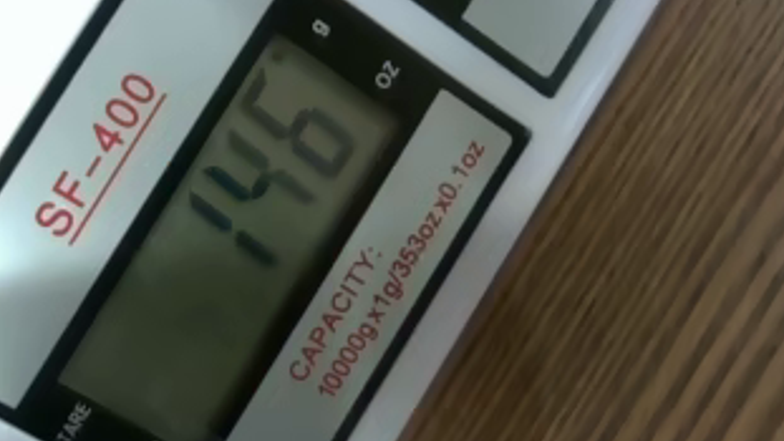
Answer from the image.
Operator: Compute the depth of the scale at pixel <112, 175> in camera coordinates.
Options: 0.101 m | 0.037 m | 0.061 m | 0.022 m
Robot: 0.101 m
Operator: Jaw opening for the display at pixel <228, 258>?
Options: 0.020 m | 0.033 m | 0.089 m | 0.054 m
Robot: 0.020 m
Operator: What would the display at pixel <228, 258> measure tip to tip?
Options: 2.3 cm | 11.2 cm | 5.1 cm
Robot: 5.1 cm
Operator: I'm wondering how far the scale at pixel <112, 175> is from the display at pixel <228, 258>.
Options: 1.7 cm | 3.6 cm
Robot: 1.7 cm
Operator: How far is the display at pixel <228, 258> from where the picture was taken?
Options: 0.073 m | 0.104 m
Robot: 0.104 m
